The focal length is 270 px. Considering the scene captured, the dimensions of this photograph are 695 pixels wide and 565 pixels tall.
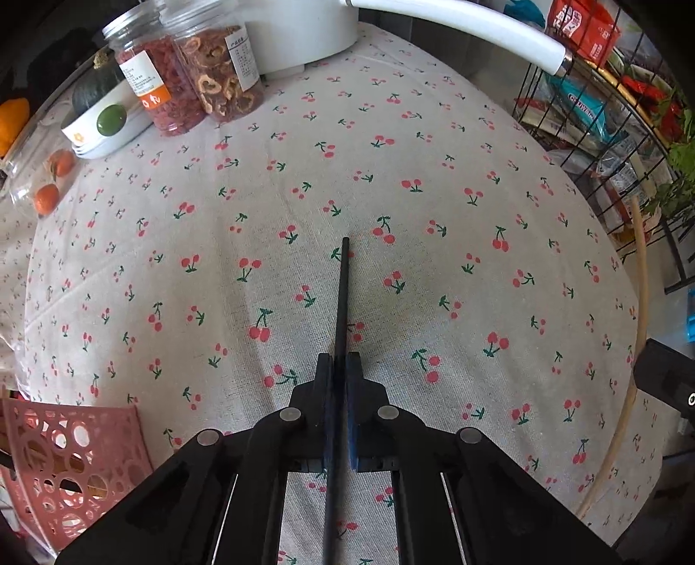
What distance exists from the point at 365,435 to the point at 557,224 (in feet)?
0.644

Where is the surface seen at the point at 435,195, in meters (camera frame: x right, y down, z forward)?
(0.062, -0.063, 0.156)

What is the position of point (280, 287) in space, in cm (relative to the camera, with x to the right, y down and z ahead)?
(-3.2, -0.3, 14.2)

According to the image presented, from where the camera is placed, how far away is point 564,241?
14.1 cm

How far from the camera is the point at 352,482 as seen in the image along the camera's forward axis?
0.357ft

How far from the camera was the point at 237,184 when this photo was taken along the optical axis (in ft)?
0.542

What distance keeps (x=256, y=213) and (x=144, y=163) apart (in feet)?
0.509

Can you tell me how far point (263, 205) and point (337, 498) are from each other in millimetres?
175

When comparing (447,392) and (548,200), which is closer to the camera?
(447,392)

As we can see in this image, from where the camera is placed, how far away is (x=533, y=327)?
0.416ft

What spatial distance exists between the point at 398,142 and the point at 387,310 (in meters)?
0.127

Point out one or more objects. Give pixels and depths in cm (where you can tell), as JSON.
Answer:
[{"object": "pink utensil basket", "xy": [65, 460]}, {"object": "long handle", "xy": [473, 31]}, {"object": "black chopstick", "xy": [342, 296], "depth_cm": 13.9}, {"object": "white pot", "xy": [300, 31]}, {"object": "bowl", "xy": [104, 121]}]

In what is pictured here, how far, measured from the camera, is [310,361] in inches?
5.10

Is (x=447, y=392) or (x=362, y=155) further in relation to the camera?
(x=362, y=155)

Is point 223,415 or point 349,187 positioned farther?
point 349,187

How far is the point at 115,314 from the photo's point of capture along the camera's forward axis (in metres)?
0.140

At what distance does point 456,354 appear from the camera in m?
0.126

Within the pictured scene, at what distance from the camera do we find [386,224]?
15.1cm
